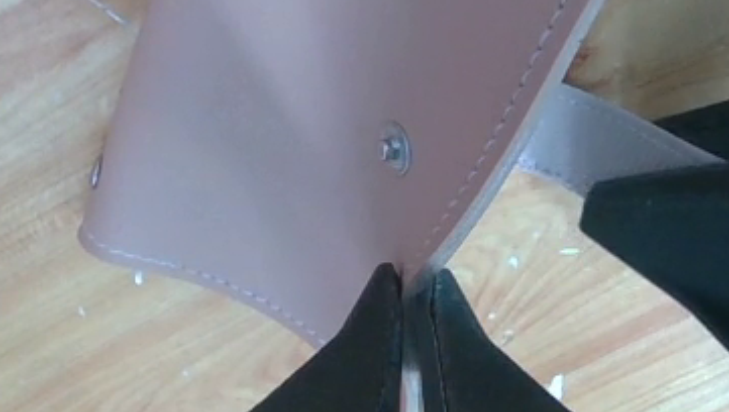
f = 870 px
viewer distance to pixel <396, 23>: 13.9 cm
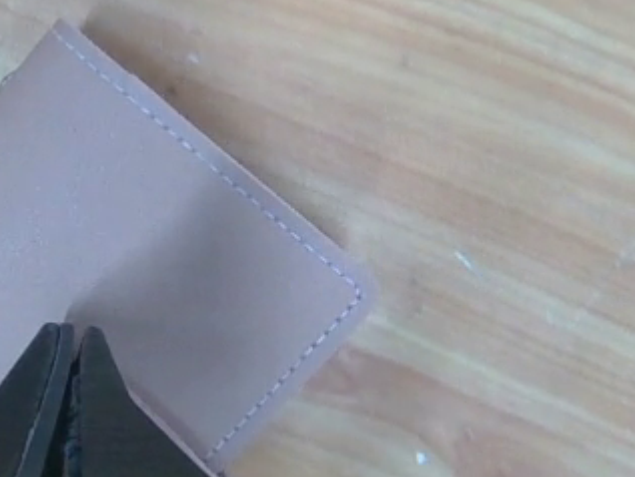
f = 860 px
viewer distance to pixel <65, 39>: 15.0 cm
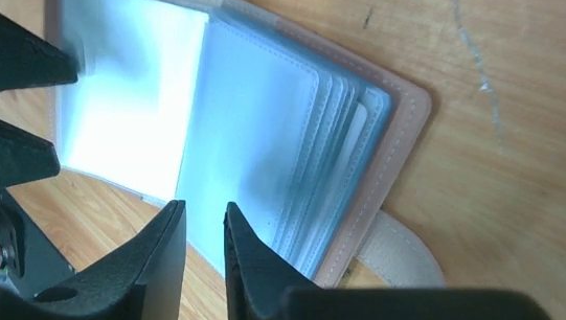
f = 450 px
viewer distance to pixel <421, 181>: 13.9 cm
